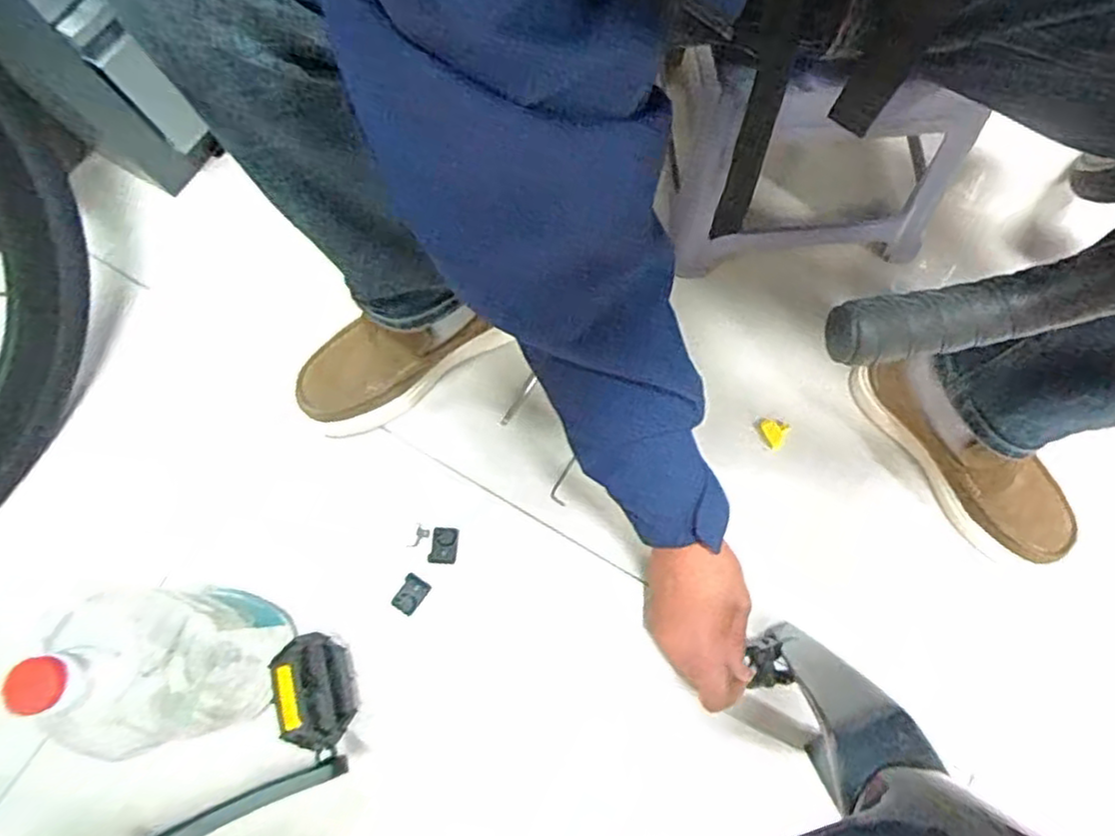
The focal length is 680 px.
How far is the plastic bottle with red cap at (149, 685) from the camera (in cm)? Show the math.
Opposite edges: (6, 711), (293, 622)
Actual size ≈ 24.0 cm
Apparent size = √((293 - 6)² + (711 - 622)²) = 300 px
Distance from the camera = focal length · actual size / apparent size = 680 · 24.0 / 300 = 54.4 cm
